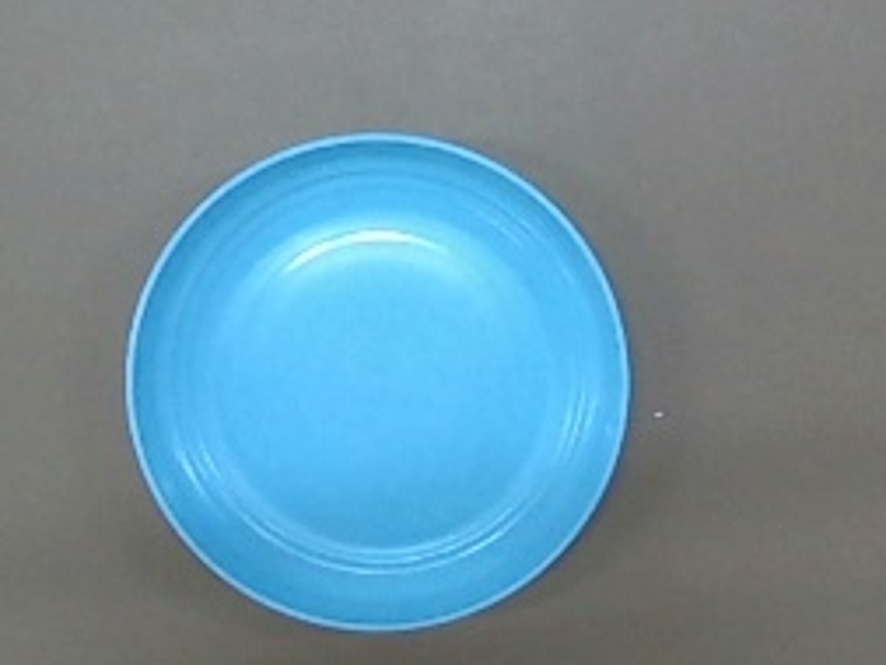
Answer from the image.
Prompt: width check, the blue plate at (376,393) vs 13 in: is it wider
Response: No.

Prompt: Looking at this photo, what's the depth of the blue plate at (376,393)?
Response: 55.2 cm.

